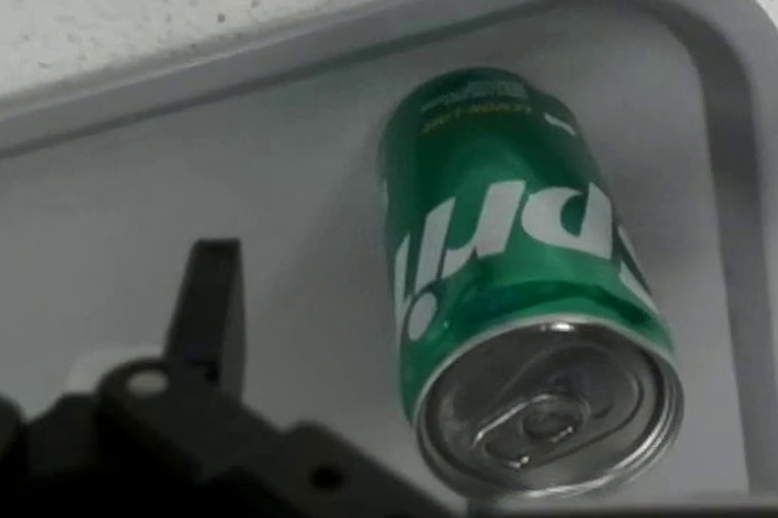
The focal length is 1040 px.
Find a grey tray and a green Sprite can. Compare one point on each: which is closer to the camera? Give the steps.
Grey tray: at (20, 226), depth ≈ 30.8 cm
Green Sprite can: at (511, 285), depth ≈ 20.3 cm
Compare the depths: 20.3 < 30.8
Answer: green Sprite can
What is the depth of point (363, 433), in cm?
35.4
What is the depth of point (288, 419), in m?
0.350
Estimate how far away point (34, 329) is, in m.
0.328
